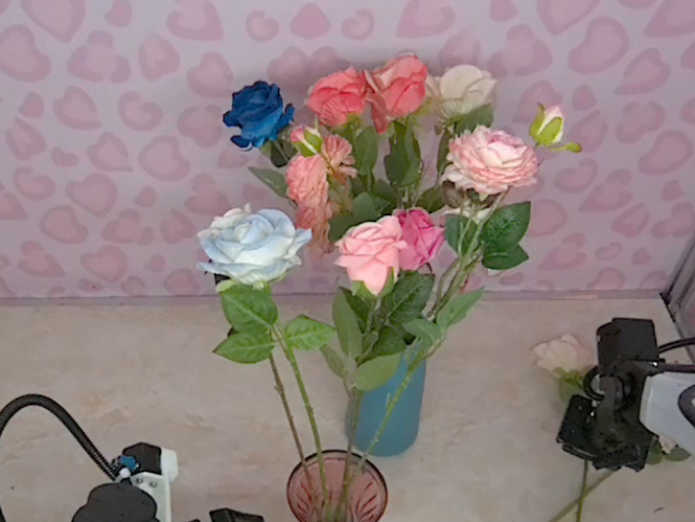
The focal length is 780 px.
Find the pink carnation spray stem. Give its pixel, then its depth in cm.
(311, 176), 76.3 cm
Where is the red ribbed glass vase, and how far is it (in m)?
(334, 497), 0.822 m
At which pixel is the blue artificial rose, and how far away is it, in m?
(260, 115), 0.793 m
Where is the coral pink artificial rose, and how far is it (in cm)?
(336, 96), 81.4 cm
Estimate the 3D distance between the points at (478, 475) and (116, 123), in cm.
66.7
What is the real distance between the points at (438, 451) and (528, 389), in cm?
18.4
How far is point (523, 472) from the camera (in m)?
1.03
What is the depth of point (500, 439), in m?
1.07
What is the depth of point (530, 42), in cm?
96.0
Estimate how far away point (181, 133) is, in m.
1.05
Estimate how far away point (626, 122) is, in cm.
103.7
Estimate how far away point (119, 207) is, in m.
1.14
